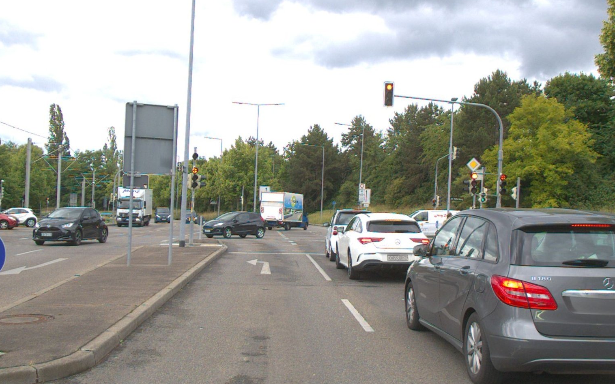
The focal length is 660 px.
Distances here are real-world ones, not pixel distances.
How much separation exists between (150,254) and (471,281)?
14838 mm

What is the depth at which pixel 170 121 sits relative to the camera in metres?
15.7

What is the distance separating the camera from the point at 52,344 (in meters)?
6.32

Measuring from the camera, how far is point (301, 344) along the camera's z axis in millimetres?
7408

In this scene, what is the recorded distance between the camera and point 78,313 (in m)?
8.28

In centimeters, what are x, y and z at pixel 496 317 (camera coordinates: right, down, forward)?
(154, 98, 538)

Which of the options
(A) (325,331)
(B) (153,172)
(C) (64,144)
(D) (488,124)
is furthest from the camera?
(D) (488,124)

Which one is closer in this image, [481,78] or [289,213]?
[289,213]

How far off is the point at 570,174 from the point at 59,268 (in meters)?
61.0

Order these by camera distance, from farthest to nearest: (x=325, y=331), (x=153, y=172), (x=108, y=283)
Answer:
(x=153, y=172)
(x=108, y=283)
(x=325, y=331)

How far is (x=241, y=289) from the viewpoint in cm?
1226

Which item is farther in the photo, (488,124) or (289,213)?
(488,124)

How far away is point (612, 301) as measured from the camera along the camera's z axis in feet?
17.4

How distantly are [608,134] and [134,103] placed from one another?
6889cm

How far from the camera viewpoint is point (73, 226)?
25.6 m

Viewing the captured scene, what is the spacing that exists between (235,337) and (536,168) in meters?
61.8

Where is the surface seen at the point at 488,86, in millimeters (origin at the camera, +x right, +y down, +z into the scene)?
(20105, -11142, 73879)

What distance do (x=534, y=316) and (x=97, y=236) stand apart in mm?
24656

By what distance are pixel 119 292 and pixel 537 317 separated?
7158 millimetres

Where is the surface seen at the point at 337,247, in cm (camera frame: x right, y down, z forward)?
(90, 160, 1990)

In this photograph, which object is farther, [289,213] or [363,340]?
[289,213]

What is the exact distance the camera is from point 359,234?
14408 mm

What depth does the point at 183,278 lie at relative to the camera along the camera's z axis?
503 inches
